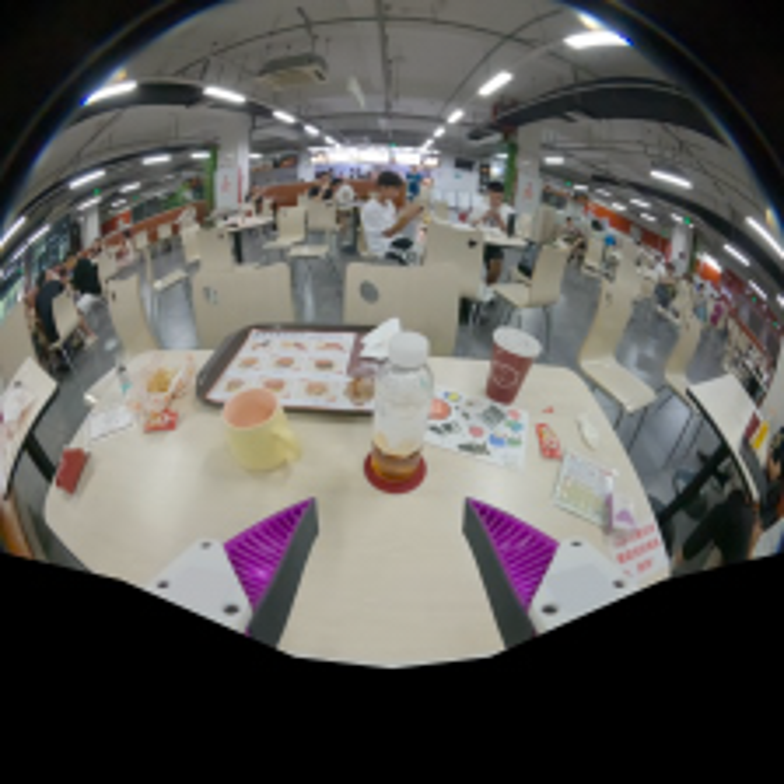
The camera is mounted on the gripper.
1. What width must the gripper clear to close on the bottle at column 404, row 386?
approximately 5.8 centimeters
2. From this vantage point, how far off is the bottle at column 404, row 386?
approximately 31.3 centimeters
